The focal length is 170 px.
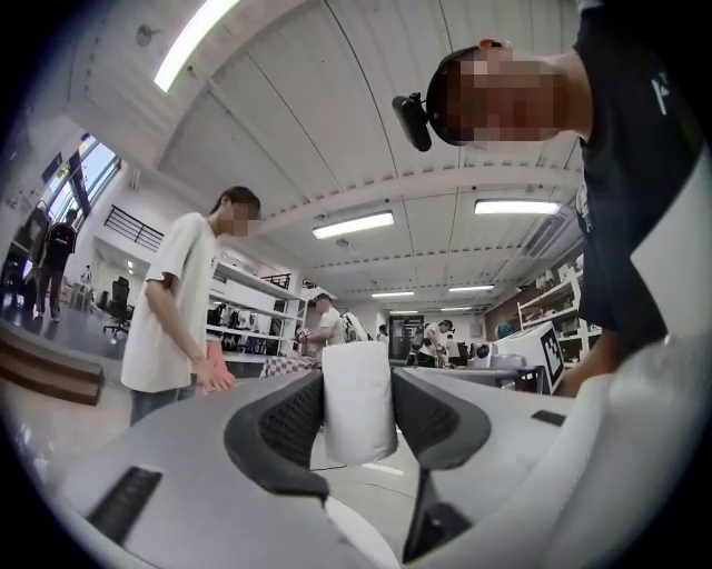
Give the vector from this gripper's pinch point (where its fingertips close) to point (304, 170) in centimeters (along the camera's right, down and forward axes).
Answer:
(-66.6, -145.3, 164.8)

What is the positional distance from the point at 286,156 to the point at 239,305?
7.164 ft

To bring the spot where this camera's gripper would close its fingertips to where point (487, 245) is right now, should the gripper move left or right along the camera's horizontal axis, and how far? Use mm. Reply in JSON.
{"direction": "right", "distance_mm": 2568}

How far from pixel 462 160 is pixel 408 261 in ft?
8.061

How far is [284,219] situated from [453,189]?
8.205 ft

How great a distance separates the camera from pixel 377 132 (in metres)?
1.303

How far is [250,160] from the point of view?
1.555 metres

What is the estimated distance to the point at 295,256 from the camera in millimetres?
3998

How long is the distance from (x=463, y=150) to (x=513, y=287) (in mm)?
5283

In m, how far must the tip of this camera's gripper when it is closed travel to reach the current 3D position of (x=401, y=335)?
7.640

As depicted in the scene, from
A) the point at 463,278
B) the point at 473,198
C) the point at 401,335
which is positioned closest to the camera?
the point at 473,198

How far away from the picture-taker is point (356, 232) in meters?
2.958

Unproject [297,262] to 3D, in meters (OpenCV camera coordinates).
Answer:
(-1.564, -0.576, 4.156)

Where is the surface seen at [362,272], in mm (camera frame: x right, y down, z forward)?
(103, -335, 4531)

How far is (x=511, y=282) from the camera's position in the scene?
4259 mm

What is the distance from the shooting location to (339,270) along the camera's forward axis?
14.486ft

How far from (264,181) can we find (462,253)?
3776 millimetres

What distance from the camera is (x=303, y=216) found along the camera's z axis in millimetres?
2328

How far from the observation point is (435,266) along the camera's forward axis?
12.541 ft

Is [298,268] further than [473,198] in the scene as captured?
Yes

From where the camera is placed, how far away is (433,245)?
3.072 m

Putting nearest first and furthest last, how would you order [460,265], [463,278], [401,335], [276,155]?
[276,155] → [460,265] → [463,278] → [401,335]

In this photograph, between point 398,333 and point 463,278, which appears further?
point 398,333

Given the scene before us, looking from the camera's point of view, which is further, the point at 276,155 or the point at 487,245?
the point at 487,245

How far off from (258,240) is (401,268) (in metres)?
3.311

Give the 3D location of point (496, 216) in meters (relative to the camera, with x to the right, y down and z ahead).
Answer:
(2.169, -1.086, 2.081)

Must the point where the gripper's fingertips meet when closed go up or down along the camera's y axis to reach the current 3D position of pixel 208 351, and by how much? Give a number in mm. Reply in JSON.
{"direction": "down", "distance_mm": 715}
